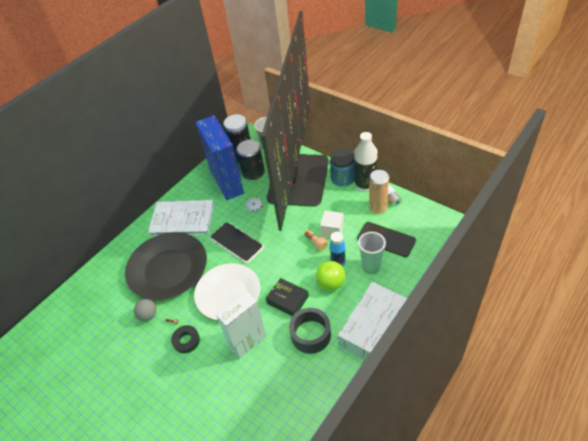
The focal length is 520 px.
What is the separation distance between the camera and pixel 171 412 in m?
1.195

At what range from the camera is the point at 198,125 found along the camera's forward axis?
5.041 ft

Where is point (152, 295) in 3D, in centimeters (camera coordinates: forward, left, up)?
(138.6, 37.5, -20.0)

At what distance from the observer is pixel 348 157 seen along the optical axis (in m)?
1.542

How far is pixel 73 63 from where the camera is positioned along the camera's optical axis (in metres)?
1.339

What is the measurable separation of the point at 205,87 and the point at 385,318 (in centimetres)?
100.1

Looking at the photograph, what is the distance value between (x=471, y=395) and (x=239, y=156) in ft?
4.090

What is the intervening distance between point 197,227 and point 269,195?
237 millimetres

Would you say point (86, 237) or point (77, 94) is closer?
point (77, 94)

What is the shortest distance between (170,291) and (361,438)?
0.672 metres

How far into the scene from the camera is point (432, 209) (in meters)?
1.508

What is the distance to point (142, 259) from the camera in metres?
1.478

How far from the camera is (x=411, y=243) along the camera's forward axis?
1.427 m

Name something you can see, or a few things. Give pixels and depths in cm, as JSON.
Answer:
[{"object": "phone", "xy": [393, 238], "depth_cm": 144.3}, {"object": "plate", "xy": [166, 266], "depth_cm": 146.2}, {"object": "bolt", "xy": [317, 241], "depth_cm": 142.7}]

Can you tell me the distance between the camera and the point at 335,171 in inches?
61.19

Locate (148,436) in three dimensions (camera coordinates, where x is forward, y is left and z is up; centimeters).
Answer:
(116.5, 32.3, -48.1)

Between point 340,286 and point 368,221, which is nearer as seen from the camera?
point 340,286
